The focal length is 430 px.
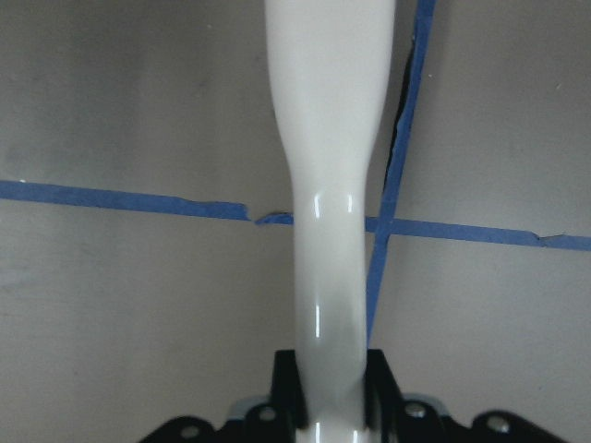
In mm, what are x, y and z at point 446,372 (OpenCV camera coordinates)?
(103, 109, 303)

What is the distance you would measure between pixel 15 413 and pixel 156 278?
0.12 m

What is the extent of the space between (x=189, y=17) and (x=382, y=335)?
0.726 ft

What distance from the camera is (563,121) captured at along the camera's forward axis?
263 mm

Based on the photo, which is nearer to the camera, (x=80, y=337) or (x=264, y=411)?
(x=264, y=411)

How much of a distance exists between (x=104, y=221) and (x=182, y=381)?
0.11 metres

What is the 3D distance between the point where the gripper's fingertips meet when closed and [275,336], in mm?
115

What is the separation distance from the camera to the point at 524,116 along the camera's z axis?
0.26m

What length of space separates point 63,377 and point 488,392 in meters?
0.29

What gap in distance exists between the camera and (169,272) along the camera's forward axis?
0.25 meters

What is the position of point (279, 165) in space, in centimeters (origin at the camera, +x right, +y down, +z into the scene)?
(-1.2, -3.0, 24.0)

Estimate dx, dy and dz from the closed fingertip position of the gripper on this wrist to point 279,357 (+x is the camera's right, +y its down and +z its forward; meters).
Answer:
(-0.019, -0.011, -0.009)

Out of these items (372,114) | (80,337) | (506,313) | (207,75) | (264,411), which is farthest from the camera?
(506,313)

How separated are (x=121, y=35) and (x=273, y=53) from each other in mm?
114

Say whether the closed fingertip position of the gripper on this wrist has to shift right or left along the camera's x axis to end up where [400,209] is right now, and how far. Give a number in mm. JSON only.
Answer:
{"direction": "right", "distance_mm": 50}

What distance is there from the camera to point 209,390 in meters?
0.27

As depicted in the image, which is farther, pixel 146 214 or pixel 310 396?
pixel 146 214

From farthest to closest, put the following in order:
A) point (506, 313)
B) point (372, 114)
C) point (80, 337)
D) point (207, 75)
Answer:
point (506, 313) → point (80, 337) → point (207, 75) → point (372, 114)

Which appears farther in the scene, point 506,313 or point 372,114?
point 506,313

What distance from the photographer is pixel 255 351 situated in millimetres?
271

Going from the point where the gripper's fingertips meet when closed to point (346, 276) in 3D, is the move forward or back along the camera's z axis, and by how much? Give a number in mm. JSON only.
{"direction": "back", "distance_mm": 24}

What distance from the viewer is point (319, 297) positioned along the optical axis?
13.5 cm

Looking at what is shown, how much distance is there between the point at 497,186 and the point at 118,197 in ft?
0.74

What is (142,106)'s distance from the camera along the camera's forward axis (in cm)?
21.9

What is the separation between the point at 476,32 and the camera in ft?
0.78

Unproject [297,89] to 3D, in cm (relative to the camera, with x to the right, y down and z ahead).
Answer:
(-0.1, -4.0, 13.2)

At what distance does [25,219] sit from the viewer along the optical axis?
0.23 m
